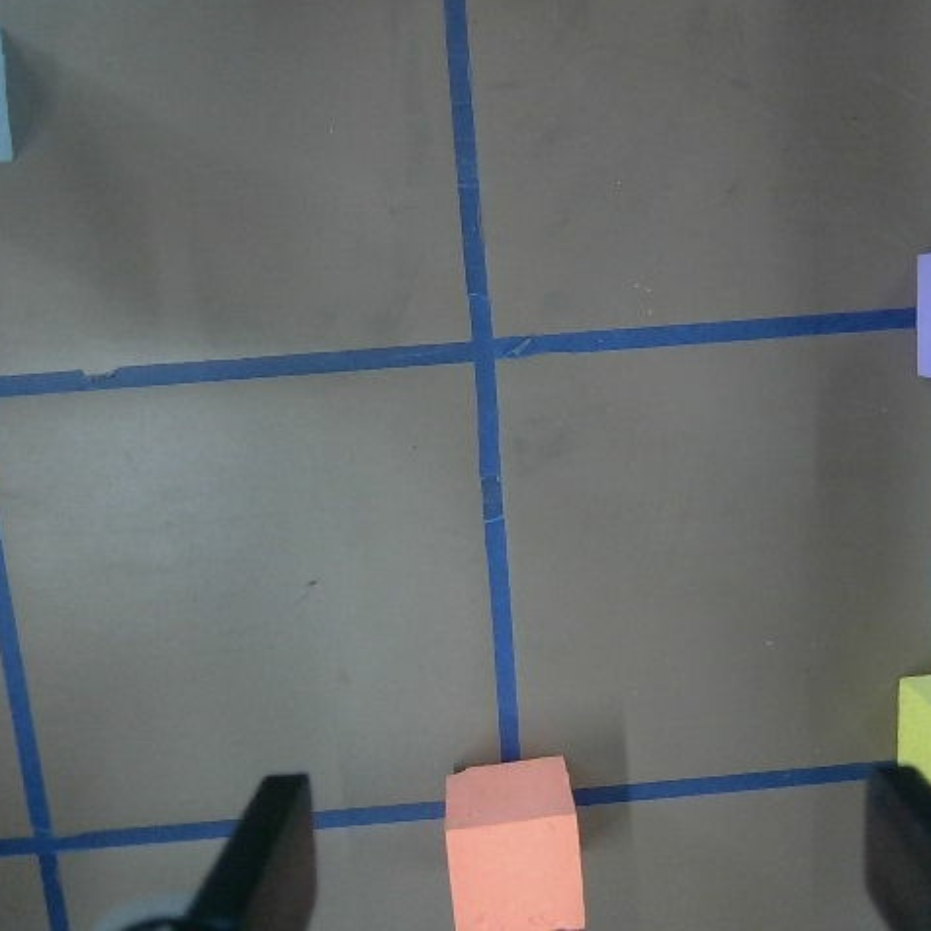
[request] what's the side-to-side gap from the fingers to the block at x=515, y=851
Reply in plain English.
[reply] The lateral move that lines the hand up with the block at x=515, y=851 is 1.3 cm left.
